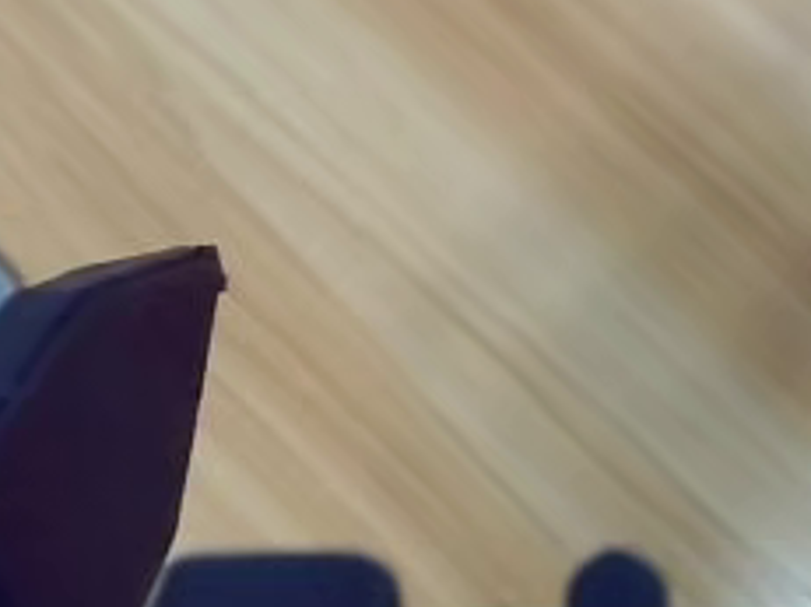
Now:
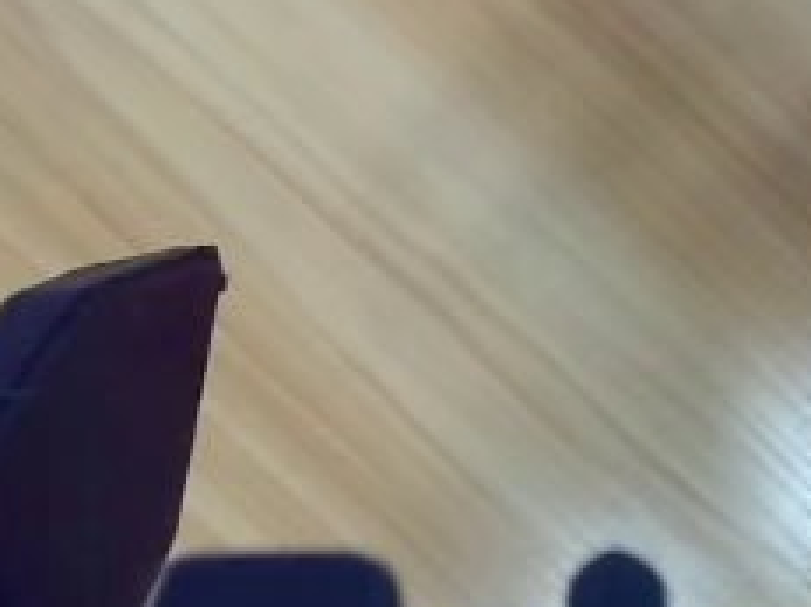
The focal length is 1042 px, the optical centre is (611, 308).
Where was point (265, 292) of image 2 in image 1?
[367, 356]
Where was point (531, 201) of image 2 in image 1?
[601, 282]
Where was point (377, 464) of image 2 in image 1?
[455, 510]
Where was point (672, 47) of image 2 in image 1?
[722, 159]
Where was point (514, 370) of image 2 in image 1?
[581, 427]
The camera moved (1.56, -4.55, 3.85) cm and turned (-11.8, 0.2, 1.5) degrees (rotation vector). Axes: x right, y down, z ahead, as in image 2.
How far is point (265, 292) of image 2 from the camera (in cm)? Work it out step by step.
In image 1: (367, 356)
Lens distortion: small
Corrected for the turn = (367, 356) rotated by (11.8, -0.2, -1.5) degrees = (359, 146)
Disparity in y = 146 - 292 = -146 px
Pixels from centre = 146 - 308 = -162 px
Depth = (focal length · move down - pixels from centre · move ahead) / disparity = (1042 · (-4.55) - (-162) · 3.85) / (-146) = (-4741.1 - (-623.7)) / (-146) = -4117.4 / (-146) = 28.2 cm
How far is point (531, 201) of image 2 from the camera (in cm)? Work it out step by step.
In image 1: (601, 282)
Lens distortion: small
Corrected for the turn = (601, 282) rotated by (11.8, -0.2, -1.5) degrees = (593, 63)
Disparity in y = 63 - 201 = -138 px
Pixels from centre = 63 - 308 = -245 px
Depth = (focal length · move down - pixels from centre · move ahead) / disparity = (1042 · (-4.55) - (-245) · 3.85) / (-138) = (-4741.1 - (-943.25)) / (-138) = -3797.85 / (-138) = 27.5 cm
